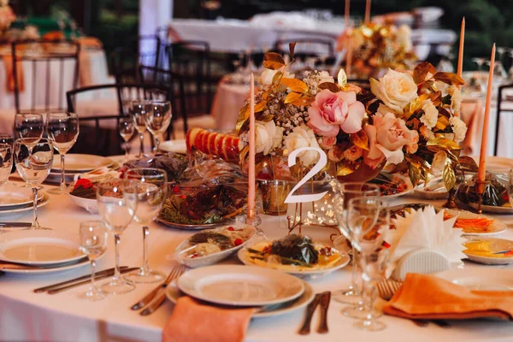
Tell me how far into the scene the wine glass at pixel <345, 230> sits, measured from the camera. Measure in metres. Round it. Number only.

1.97

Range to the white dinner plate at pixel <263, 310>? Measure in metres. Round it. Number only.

1.89

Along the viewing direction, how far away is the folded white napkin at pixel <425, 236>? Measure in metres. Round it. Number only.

2.08

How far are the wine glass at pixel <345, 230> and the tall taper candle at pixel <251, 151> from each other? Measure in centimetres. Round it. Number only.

37

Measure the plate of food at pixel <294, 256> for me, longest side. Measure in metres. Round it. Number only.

0.21

